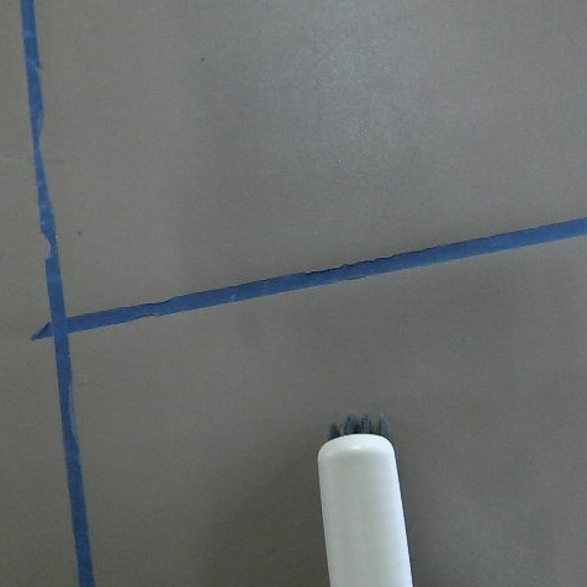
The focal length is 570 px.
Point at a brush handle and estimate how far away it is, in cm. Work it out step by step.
Location: (358, 474)
Edges: (323, 520), (403, 510)
Span in pixels = sqrt((403 - 323)^2 + (520 - 510)^2) = 81 px
Actual span: about 4.0 cm
Distance = focal length * actual span / span in pixels = 570 * 4.0 / 81 = 28.1 cm
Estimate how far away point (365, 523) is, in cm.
27.8
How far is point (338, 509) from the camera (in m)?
0.280
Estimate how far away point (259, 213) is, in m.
0.360
